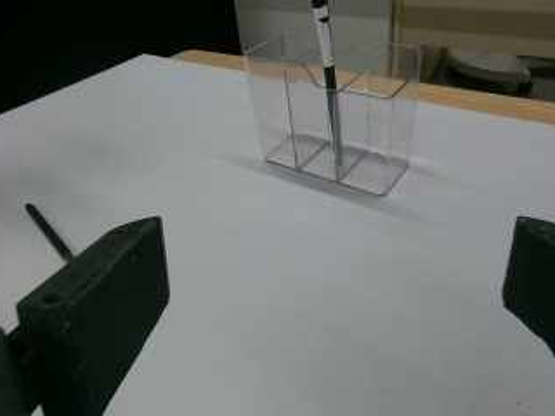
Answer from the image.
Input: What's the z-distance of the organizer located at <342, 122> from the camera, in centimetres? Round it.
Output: 28 centimetres
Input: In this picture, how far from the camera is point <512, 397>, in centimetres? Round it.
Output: 17 centimetres
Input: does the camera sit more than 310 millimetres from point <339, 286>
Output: No
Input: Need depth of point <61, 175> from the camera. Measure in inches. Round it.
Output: 15 inches
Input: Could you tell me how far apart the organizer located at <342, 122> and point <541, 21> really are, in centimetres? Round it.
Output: 128 centimetres
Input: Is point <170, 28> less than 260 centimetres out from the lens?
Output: Yes
